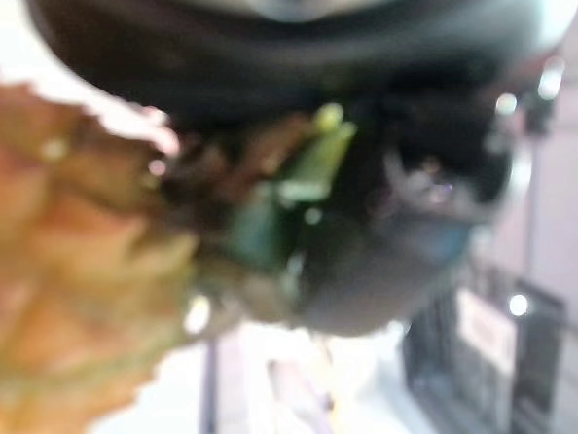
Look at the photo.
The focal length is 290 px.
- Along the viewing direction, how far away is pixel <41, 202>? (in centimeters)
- Relative to the camera, pixel <41, 202> sits at a depth of 10.2 centimeters.
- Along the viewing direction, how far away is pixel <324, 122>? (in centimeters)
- Relative to the camera, pixel <324, 122> sits at a depth of 6.3 centimeters.
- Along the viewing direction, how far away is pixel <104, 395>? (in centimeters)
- Relative to the camera, pixel <104, 395> sits at a depth of 10.6 centimeters.
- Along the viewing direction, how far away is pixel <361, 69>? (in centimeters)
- Relative to the camera, pixel <361, 69> sits at a depth of 5.5 centimeters.
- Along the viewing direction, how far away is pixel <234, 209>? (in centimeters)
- Relative to the camera, pixel <234, 209> sits at a depth of 6.8 centimeters.
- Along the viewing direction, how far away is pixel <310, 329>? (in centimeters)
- Relative to the camera, pixel <310, 329> sits at a depth of 6.7 centimeters.
